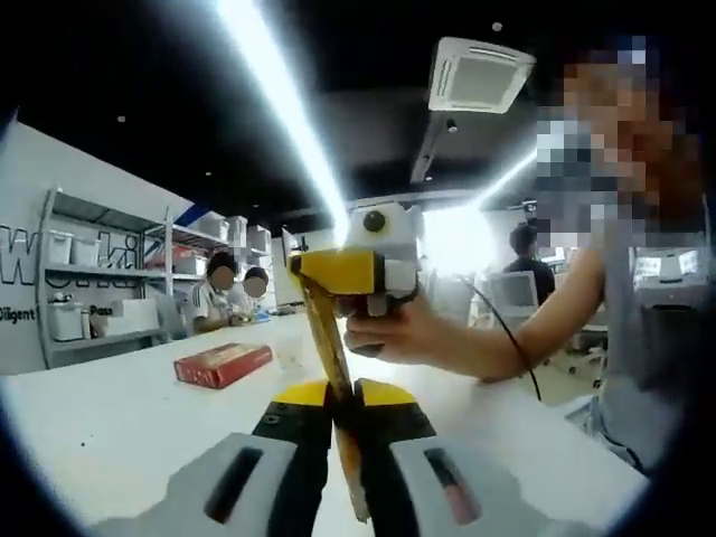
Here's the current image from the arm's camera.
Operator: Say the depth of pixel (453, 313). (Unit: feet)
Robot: 3.3 feet
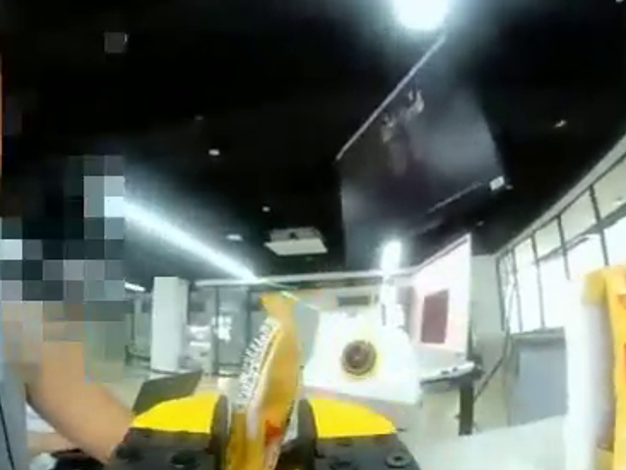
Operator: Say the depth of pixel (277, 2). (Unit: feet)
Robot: 5.7 feet
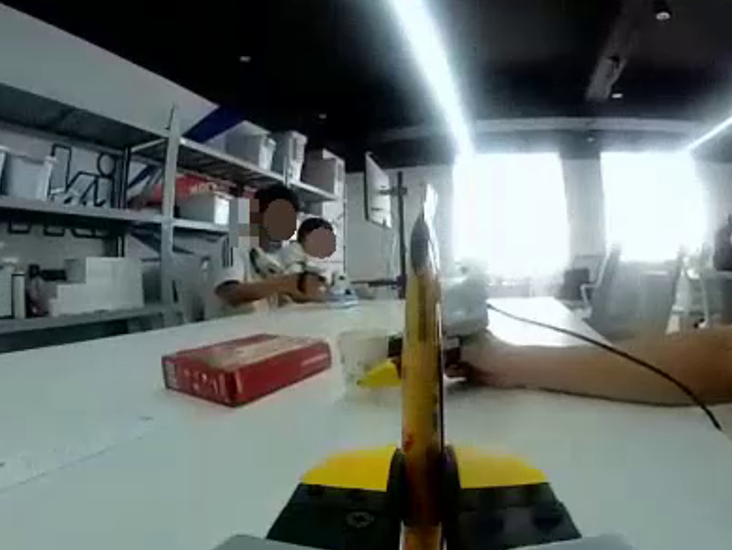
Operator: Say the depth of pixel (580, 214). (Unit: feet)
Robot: 14.2 feet
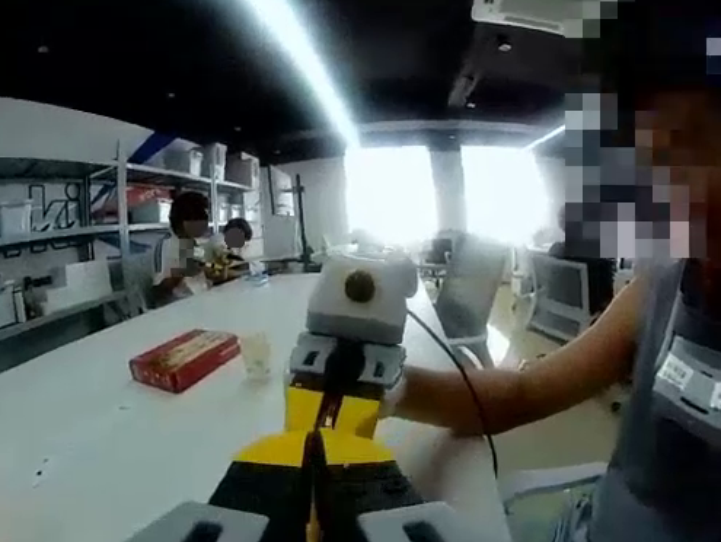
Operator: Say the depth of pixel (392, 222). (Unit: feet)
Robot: 16.2 feet
